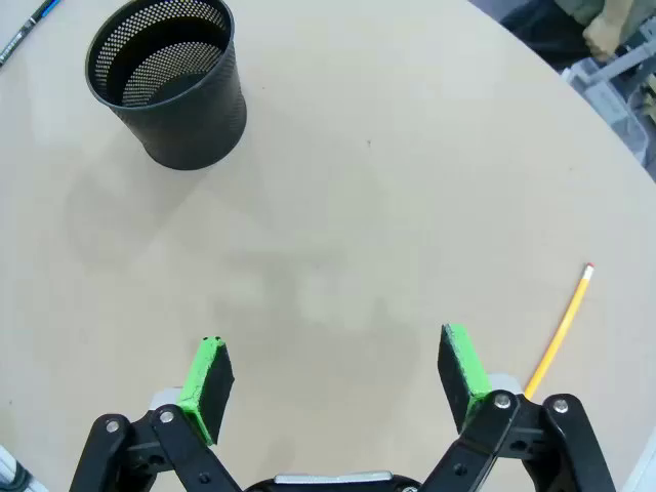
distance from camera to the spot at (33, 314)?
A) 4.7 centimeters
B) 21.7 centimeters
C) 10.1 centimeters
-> B
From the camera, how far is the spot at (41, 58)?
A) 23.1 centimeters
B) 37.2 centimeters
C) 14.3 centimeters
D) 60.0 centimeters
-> A
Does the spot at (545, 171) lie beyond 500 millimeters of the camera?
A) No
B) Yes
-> A
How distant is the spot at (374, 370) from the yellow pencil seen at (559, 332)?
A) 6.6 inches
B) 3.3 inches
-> A
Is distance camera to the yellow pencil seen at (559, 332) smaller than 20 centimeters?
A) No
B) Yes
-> A
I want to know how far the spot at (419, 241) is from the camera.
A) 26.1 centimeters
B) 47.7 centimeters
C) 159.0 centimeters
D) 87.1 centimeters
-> A
